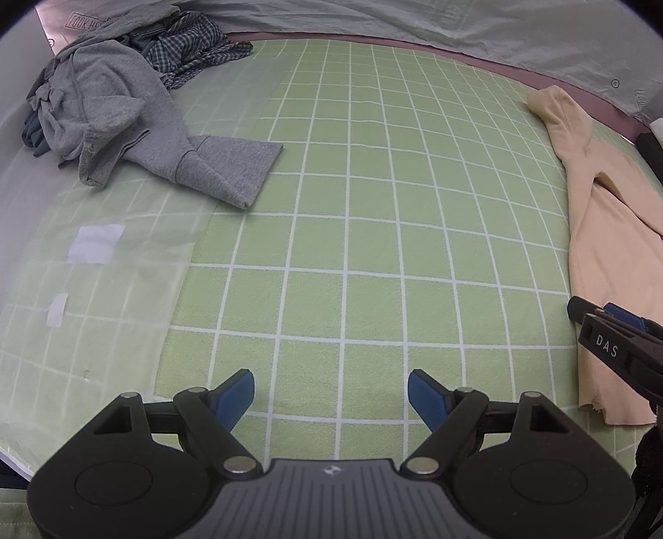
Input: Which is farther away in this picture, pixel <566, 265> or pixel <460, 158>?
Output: Pixel <460, 158>.
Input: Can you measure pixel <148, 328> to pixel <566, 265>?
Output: Roughly 0.336m.
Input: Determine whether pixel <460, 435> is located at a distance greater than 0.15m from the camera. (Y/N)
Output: N.
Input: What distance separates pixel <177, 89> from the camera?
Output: Roughly 0.321m.
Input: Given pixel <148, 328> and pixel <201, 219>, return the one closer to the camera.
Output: Pixel <148, 328>.
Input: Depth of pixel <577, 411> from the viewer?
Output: Roughly 0.163m.
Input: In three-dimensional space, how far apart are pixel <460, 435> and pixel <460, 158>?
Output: Roughly 0.281m.
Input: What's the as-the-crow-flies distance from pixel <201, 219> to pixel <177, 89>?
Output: Roughly 0.287m.
